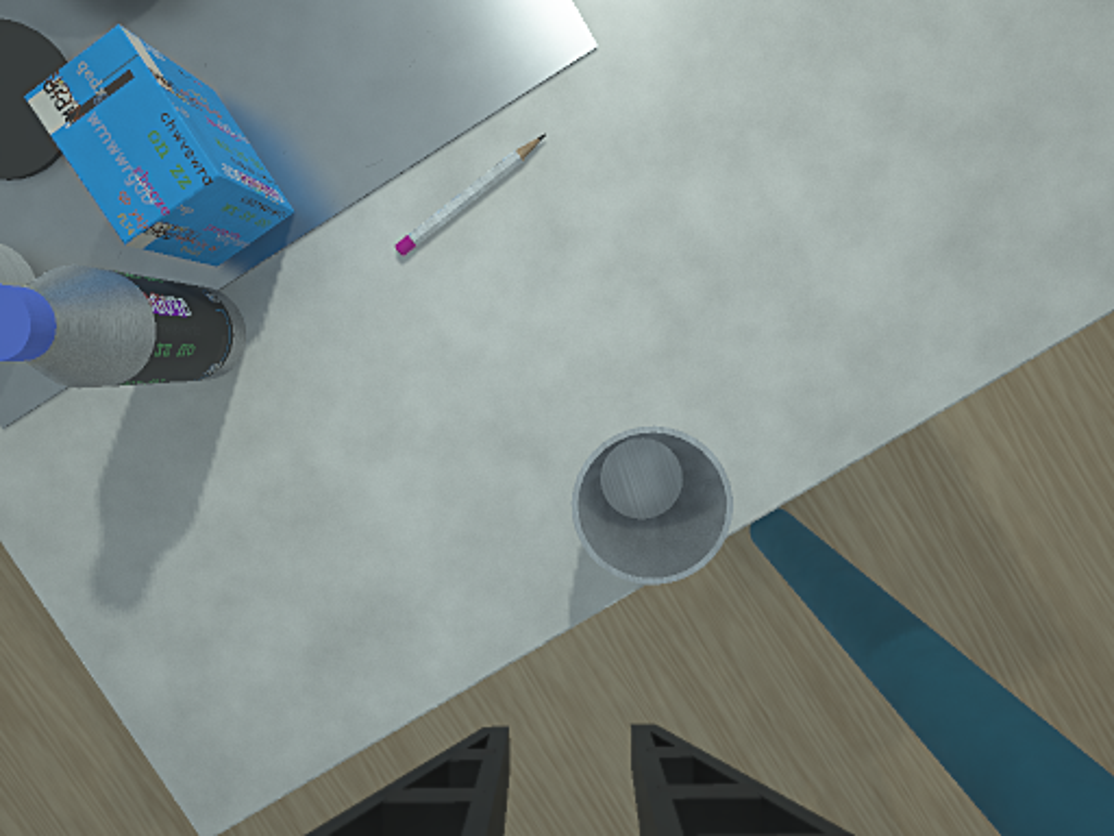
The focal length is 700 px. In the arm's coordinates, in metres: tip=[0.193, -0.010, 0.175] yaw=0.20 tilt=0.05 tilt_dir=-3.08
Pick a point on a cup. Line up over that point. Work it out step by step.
Cup: pixel (651, 506)
Spot straight below the gripper: (585, 498)
Gap right in the image ≈ 0.038 m
Gap up in the image ≈ -0.016 m
Image right, in the arm's axes = (cos(yaw), sin(yaw)) = (cos(0.20), sin(0.20)) = (0.980, 0.199)
Image up, in the arm's axes = (-sin(yaw), cos(yaw)) = (-0.199, 0.980)
Move = gap right · image right + gap up · image up = 0.038 · (0.980, 0.199) + (-0.016) · (-0.199, 0.980) = (0.040, -0.008) m
New position = tip + move = (0.193, -0.010) + (0.040, -0.008) = (0.233, -0.018) m
Length of the move = √(0.040² + (-0.008)²) = 0.041 m
Lined up before moving (within 0.02 m)? 0.041 ≥ 0.02, so no
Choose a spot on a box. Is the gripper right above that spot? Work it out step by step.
Box: pixel (157, 151)
Spot straight below the gripper: (585, 498)
Gap right in the image ≈ -0.194 m
Gap up in the image ≈ 0.171 m
Image right, in the arm's axes = (cos(yaw), sin(yaw)) = (cos(0.20), sin(0.20)) = (0.980, 0.199)
Image up, in the arm's axes = (-sin(yaw), cos(yaw)) = (-0.199, 0.980)
Move = gap right · image right + gap up · image up = -0.194 · (0.980, 0.199) + 0.171 · (-0.199, 0.980) = (-0.224, 0.129) m
New position = tip + move = (0.193, -0.010) + (-0.224, 0.129) = (-0.031, 0.119) m
Length of the move = √((-0.224)² + 0.129²) = 0.258 m
Lined up (within 0.02 m)? 0.258 ≥ 0.02, so no
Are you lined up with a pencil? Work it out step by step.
Pencil: pixel (466, 197)
Spot straight below the gripper: (585, 498)
Gap right in the image ≈ -0.064 m
Gap up in the image ≈ 0.163 m
Image right, in the arm's axes = (cos(yaw), sin(yaw)) = (cos(0.20), sin(0.20)) = (0.980, 0.199)
Image up, in the arm's axes = (-sin(yaw), cos(yaw)) = (-0.199, 0.980)
Move = gap right · image right + gap up · image up = -0.064 · (0.980, 0.199) + 0.163 · (-0.199, 0.980) = (-0.095, 0.147) m
New position = tip + move = (0.193, -0.010) + (-0.095, 0.147) = (0.098, 0.137) m
Length of the move = √((-0.095)² + 0.147²) = 0.175 m
Lined up (within 0.02 m)? 0.175 ≥ 0.02, so no
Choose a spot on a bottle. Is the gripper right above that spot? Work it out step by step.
Bottle: pixel (118, 329)
Spot straight below the gripper: (585, 498)
Gap right in the image ≈ -0.202 m
Gap up in the image ≈ 0.089 m
Image right, in the arm's axes = (cos(yaw), sin(yaw)) = (cos(0.20), sin(0.20)) = (0.980, 0.199)
Image up, in the arm's axes = (-sin(yaw), cos(yaw)) = (-0.199, 0.980)
Move = gap right · image right + gap up · image up = -0.202 · (0.980, 0.199) + 0.089 · (-0.199, 0.980) = (-0.216, 0.047) m
New position = tip + move = (0.193, -0.010) + (-0.216, 0.047) = (-0.023, 0.037) m
Length of the move = √((-0.216)² + 0.047²) = 0.221 m
Lined up (within 0.02 m)? 0.221 ≥ 0.02, so no
